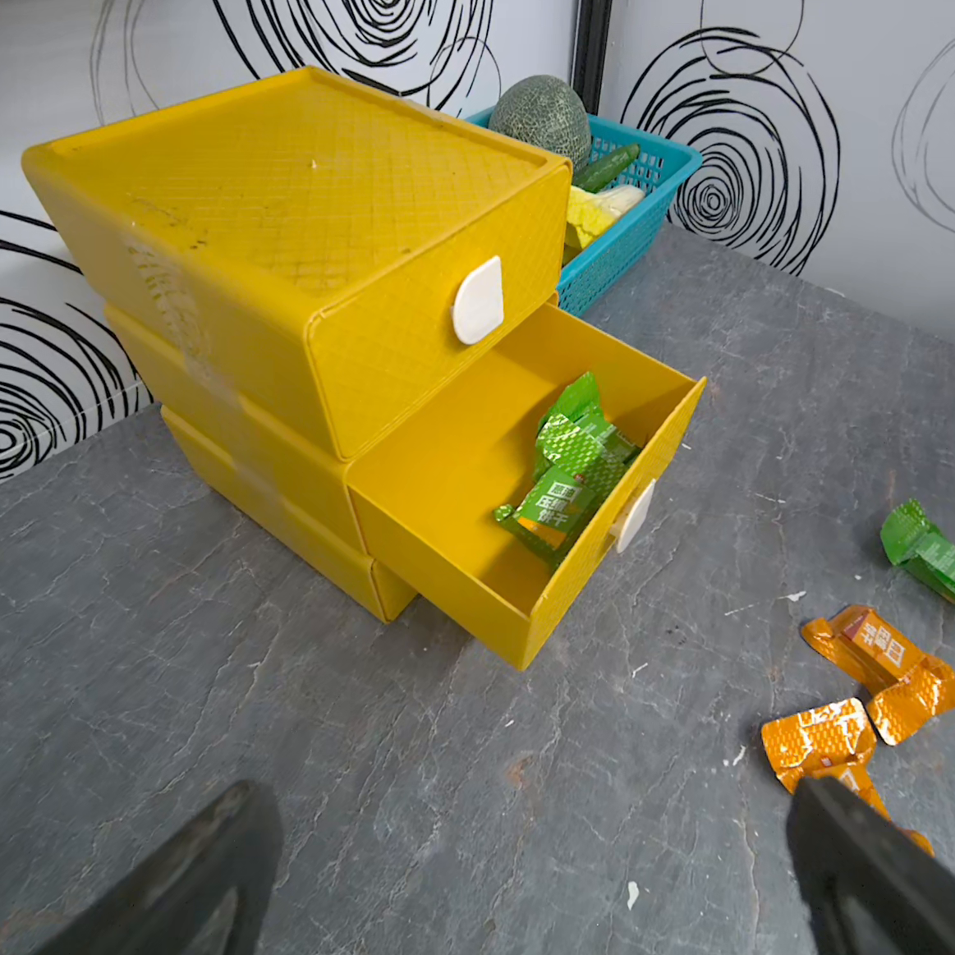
Is the gripper going to be short of the green cookie packet seen at [916, 547] even after moving 500 millimeters in the direction it points?
[A] Yes
[B] No
Answer: B
What's the sideways correction so the jaws line up with the green cookie packet seen at [916, 547]?
[A] right 294 millimeters
[B] left 294 millimeters
Answer: A
how far is the yellow drawer seen at [286, 214] in front of gripper along the direction its pointing
[A] 308 millimeters
[B] 436 millimeters
[C] 154 millimeters
[D] 217 millimeters
Answer: D
Looking at the image, is the yellow drawer seen at [286, 214] situated on the gripper's left or right?
[A] left
[B] right
Answer: A
Using the camera on the wrist, should the hand be nudged up or down to point right at the yellow drawer seen at [286, 214]?
[A] up
[B] down
Answer: A
